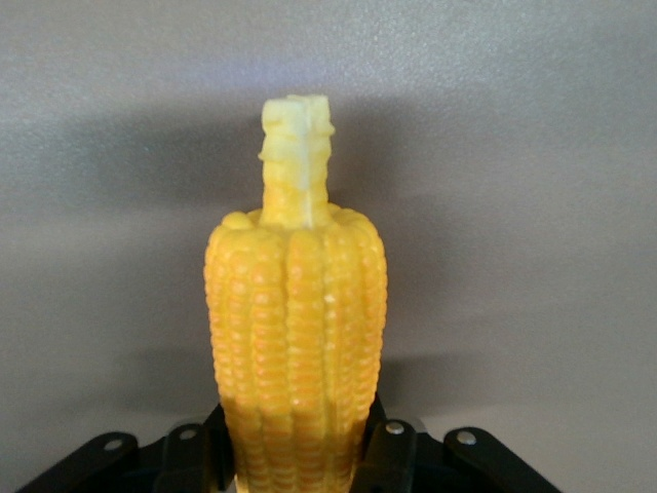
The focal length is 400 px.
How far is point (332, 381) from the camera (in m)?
0.101
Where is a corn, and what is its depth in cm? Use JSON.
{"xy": [295, 266], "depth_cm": 9.3}
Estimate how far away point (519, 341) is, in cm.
14.3
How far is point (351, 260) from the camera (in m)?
0.097
